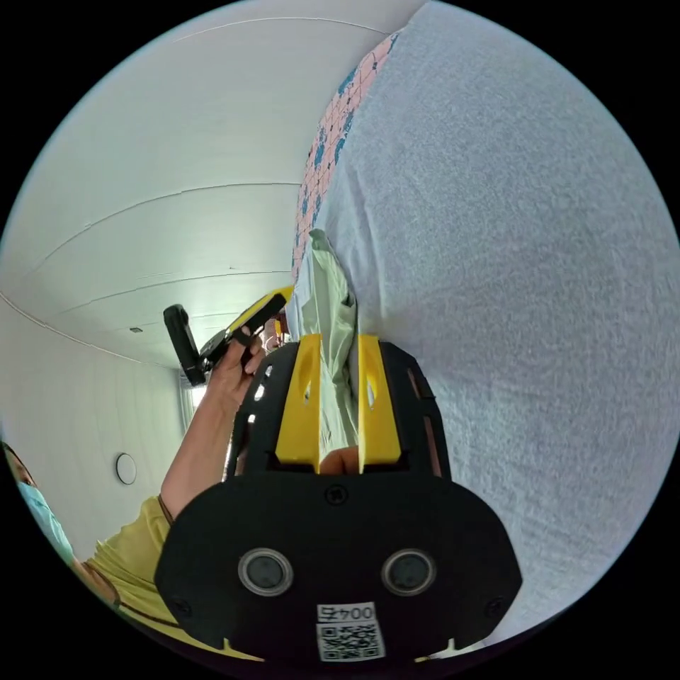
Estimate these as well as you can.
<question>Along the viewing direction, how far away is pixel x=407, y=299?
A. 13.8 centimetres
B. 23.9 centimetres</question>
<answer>A.</answer>
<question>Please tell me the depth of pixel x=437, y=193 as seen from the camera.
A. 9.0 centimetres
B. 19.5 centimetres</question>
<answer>A.</answer>
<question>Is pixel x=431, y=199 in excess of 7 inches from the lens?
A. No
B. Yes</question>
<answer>A.</answer>
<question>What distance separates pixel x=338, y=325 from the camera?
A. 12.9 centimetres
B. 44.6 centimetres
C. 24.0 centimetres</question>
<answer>C.</answer>
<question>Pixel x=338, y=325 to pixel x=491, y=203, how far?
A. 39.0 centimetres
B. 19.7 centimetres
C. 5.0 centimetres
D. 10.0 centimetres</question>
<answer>B.</answer>
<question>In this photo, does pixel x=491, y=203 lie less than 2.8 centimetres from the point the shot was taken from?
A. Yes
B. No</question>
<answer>B.</answer>
